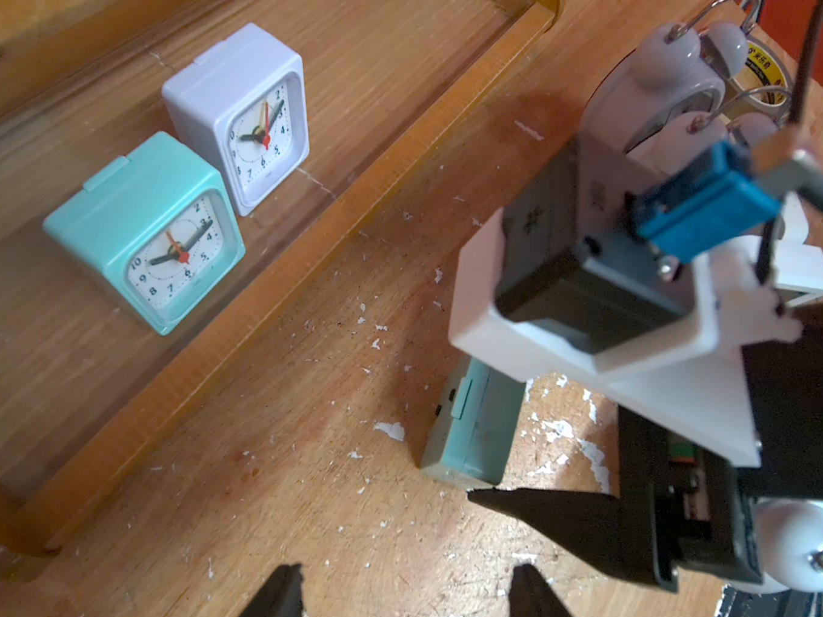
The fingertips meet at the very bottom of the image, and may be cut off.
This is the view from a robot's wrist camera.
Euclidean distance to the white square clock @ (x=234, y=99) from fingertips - 191 millimetres
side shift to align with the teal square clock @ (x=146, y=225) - 96 millimetres left
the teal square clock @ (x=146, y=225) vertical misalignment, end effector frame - 58 millimetres up
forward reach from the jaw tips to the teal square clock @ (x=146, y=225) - 96 millimetres
